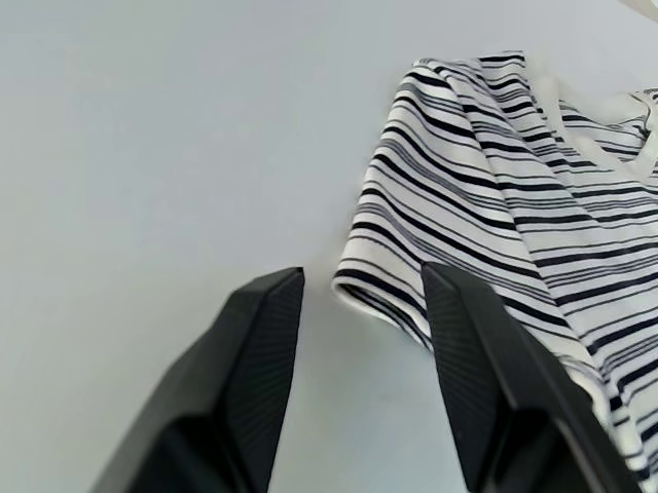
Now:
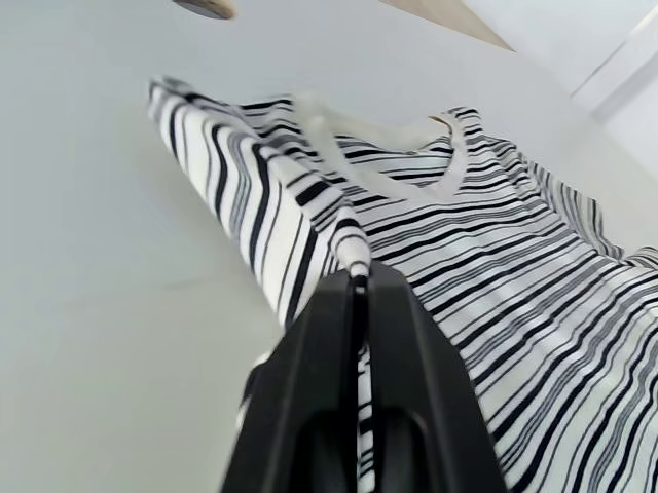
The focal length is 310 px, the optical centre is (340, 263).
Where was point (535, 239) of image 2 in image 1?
out of view
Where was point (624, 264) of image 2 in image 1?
out of view
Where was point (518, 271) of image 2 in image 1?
out of view
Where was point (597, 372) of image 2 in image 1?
out of view
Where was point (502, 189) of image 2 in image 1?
out of view
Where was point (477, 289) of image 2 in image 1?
out of view
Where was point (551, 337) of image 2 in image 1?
out of view
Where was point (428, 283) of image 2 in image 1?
[646, 254]
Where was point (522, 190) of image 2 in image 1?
out of view
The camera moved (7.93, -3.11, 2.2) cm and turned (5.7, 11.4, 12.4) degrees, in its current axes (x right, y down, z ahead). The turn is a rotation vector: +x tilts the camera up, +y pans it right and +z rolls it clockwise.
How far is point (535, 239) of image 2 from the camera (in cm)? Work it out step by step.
Same point in image 1: out of view, so can't triangulate
Depth by eye ≈ 26.1 cm
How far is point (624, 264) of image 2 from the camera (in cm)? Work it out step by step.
Same point in image 1: out of view, so can't triangulate
Depth by eye ≈ 30.4 cm
